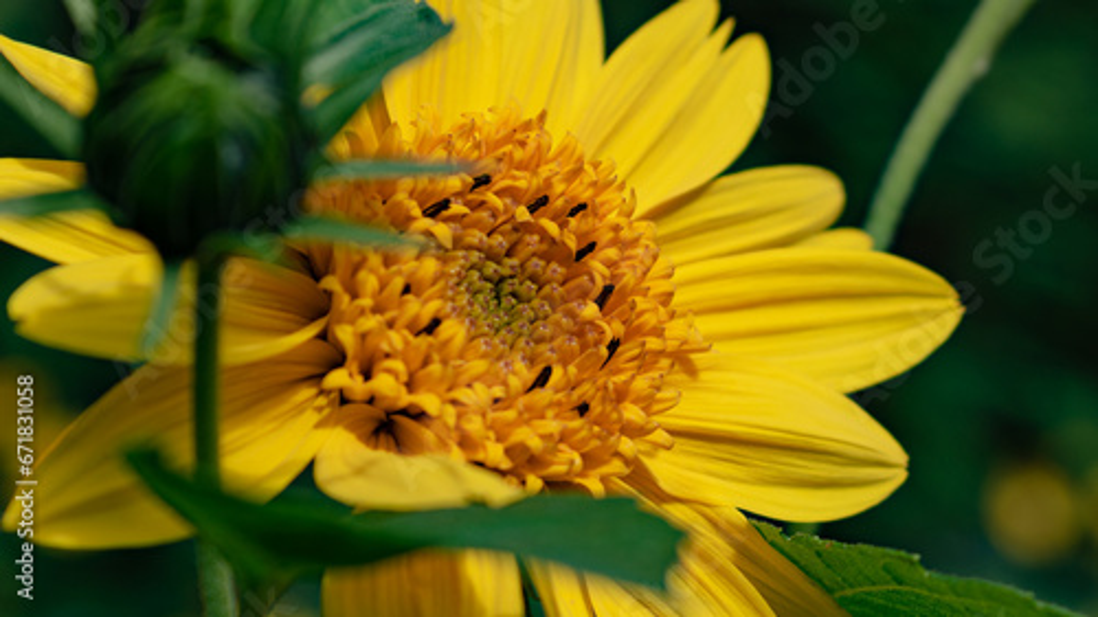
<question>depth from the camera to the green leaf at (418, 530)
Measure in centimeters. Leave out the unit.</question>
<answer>13.4</answer>
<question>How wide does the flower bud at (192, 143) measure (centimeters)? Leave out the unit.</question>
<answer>1.4</answer>
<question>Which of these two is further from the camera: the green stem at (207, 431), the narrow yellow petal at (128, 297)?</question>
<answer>narrow yellow petal</answer>
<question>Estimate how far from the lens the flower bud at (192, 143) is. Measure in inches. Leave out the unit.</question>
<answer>5.3</answer>
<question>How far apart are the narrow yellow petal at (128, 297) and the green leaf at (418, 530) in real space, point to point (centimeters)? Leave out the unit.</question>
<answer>3.5</answer>
